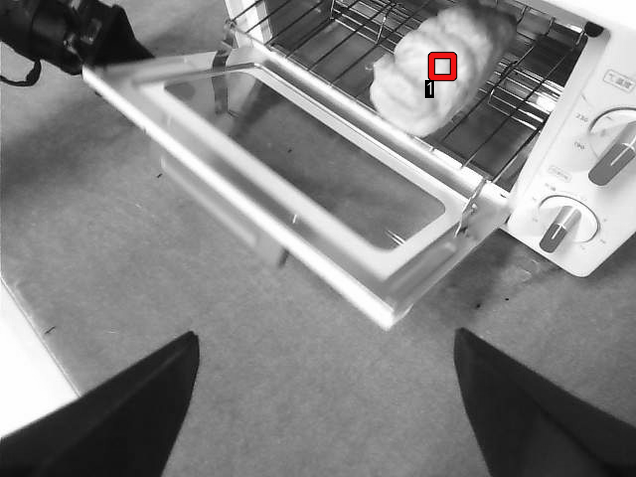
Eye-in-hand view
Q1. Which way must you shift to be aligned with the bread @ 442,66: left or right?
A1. right

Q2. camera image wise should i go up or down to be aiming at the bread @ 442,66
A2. up

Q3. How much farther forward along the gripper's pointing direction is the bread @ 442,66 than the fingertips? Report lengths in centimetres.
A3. 20.6 centimeters

